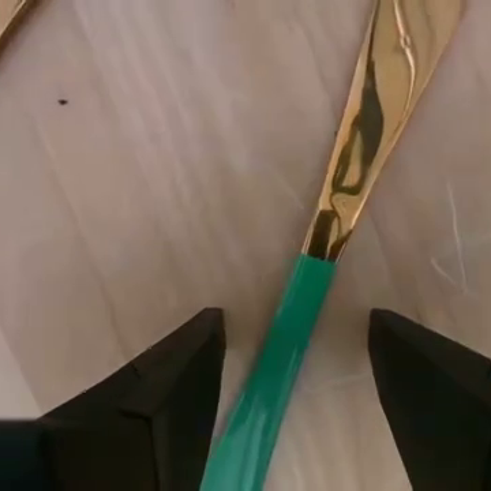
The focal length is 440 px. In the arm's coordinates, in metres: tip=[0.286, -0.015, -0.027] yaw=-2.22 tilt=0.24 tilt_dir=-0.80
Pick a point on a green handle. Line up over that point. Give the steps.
Green handle: pixel (237, 464)
Spot straight below the gripper: (305, 326)
Gap right in the picture ≈ -0.017 m
Gap up in the picture ≈ -0.029 m
Picture right, in the arm's axes = (cos(yaw), sin(yaw)) = (cos(-2.22), sin(-2.22)) = (-0.605, -0.797)
Picture up, in the arm's axes = (-sin(yaw), cos(yaw)) = (0.797, -0.605)
Move = gap right * picture right + gap up * picture up = -0.017 * (-0.605, -0.797) + (-0.029) * (0.797, -0.605) = (-0.013, 0.031) m
Target = tip + move = (0.286, -0.015) + (-0.013, 0.031) = (0.273, 0.016) m
Distance to move = sqrt((-0.013)^2 + 0.031^2) = 0.034 m
Lined up before the move (within 0.02 m)? 0.034 >= 0.02, so no
